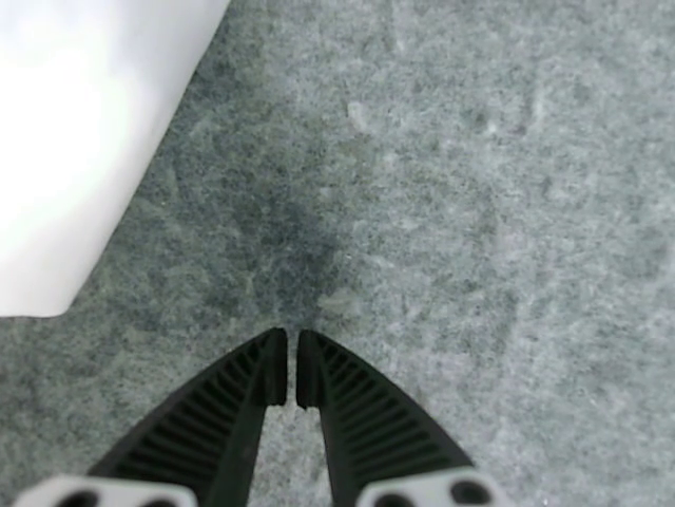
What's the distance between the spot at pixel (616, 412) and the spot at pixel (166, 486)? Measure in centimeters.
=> 12.2
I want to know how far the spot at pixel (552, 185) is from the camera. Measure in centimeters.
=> 14.0
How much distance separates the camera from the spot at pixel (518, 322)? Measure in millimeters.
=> 137
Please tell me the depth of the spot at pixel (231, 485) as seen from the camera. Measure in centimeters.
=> 8.5
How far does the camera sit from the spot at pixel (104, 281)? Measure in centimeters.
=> 13.6
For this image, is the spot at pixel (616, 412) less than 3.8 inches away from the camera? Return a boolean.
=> false
